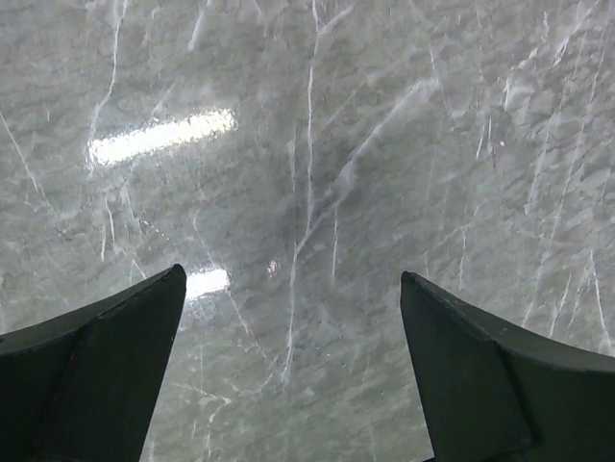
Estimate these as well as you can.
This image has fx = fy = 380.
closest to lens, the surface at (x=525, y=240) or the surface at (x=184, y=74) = the surface at (x=184, y=74)
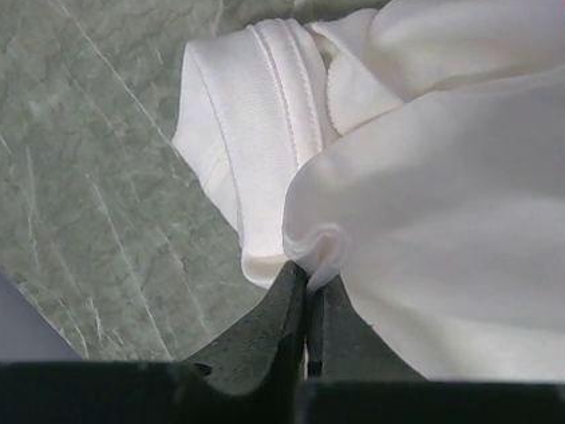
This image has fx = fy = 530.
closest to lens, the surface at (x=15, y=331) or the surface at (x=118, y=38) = the surface at (x=118, y=38)
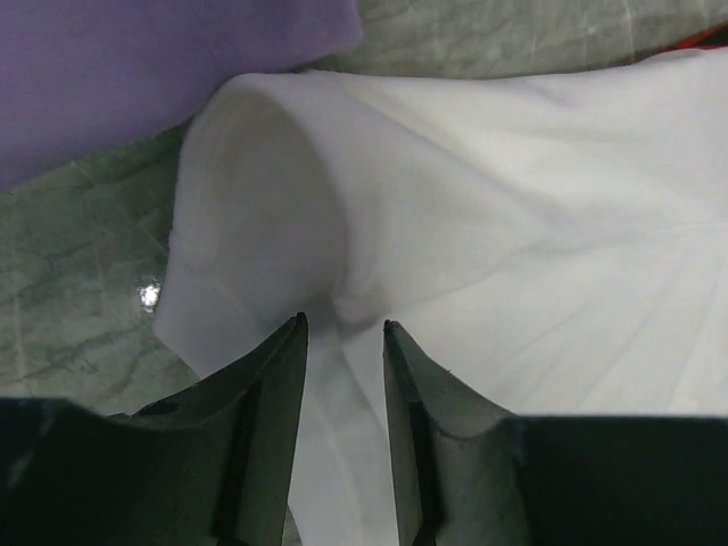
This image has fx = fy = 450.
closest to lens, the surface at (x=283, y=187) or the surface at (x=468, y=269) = the surface at (x=283, y=187)
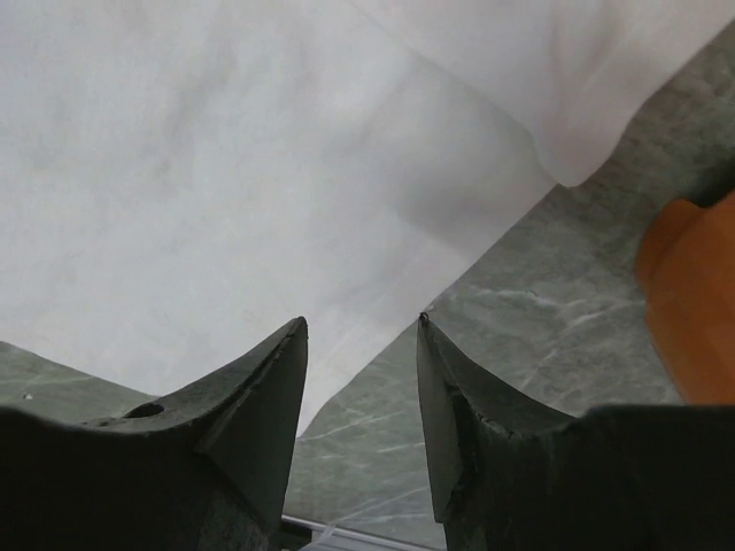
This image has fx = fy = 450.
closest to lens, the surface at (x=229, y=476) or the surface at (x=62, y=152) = the surface at (x=229, y=476)
